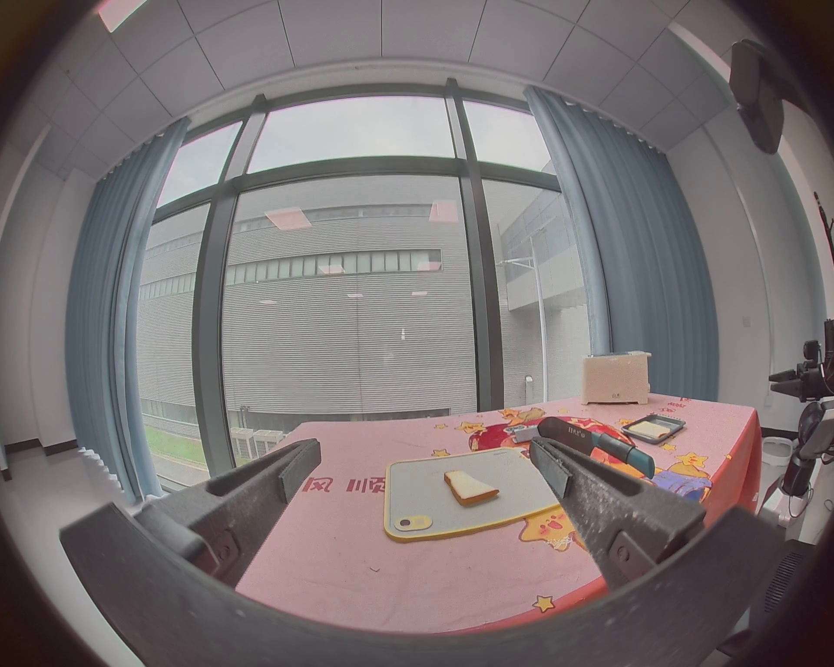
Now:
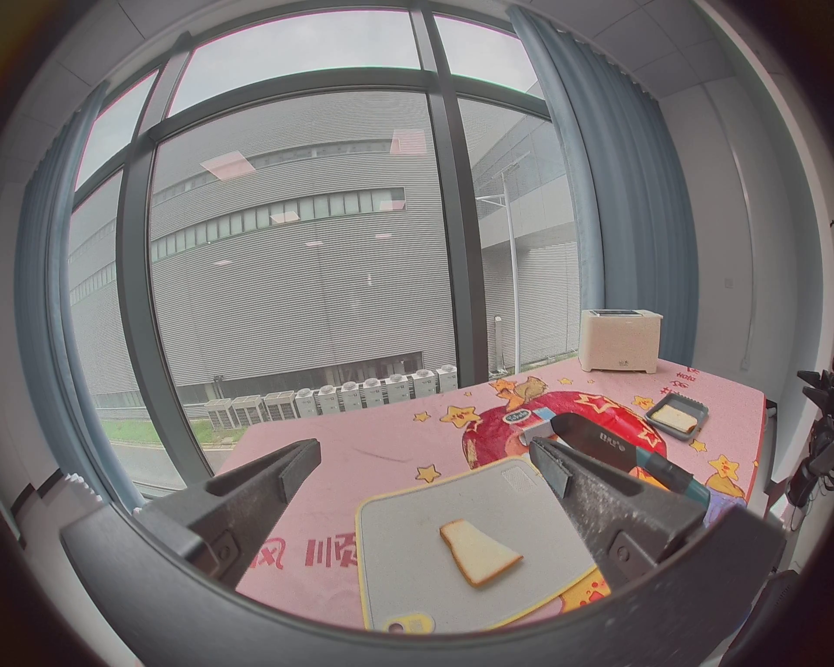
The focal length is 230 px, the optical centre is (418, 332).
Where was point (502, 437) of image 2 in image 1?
[500, 439]
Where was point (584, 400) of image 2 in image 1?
[574, 421]
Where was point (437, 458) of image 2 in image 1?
[449, 446]
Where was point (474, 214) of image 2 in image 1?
[494, 277]
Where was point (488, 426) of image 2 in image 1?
[491, 433]
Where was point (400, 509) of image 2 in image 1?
[418, 467]
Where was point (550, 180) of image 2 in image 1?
[561, 246]
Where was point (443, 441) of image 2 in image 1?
[454, 439]
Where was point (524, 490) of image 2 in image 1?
[508, 463]
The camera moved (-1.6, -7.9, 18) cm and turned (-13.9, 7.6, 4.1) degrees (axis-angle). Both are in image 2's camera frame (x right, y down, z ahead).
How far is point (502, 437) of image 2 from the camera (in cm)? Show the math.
Same point in image 1: (500, 439)
Lens distortion: too large to triangulate
Estimated depth ≈ 37.2 cm
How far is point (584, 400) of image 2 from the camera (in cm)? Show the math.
Same point in image 1: (574, 421)
Lens distortion: too large to triangulate
Estimated depth ≈ 43.5 cm
